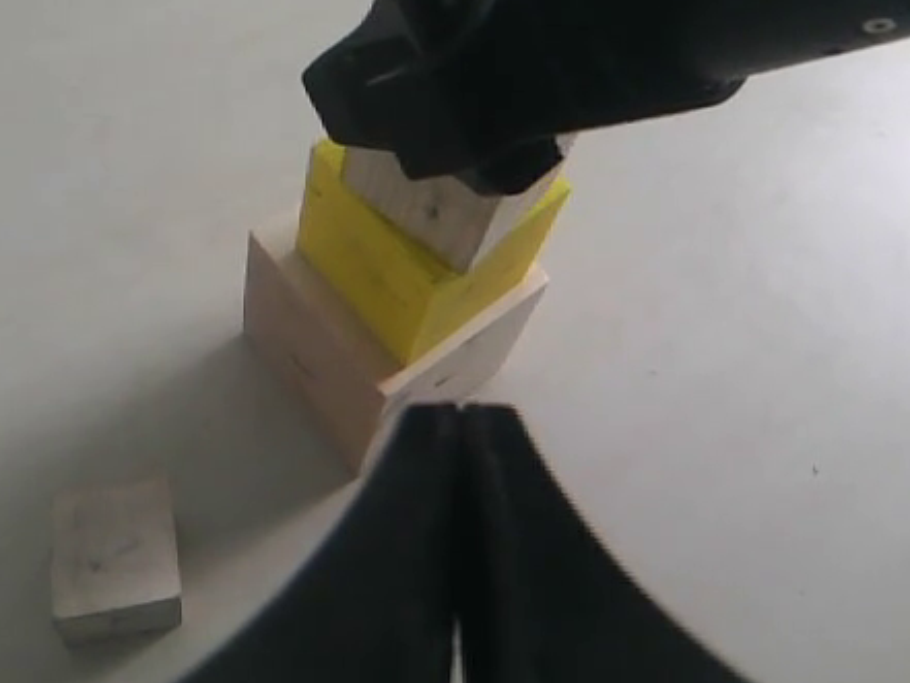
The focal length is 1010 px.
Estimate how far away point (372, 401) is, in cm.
34.8
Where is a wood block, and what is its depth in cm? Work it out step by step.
Position in the image: (116, 584)
Endpoints: (103, 487), (121, 635)
Apparent size = √((121 − 103)² + (635 − 487)²) = 149 px
Physical size ≈ 4.9 cm
Distance from the camera = focal length × physical size ÷ apparent size = 1010 × 4.9 ÷ 149 = 33.2 cm
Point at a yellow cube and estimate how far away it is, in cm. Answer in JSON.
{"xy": [401, 287], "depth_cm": 31.5}
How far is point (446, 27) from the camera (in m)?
0.23
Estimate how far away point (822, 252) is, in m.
0.51
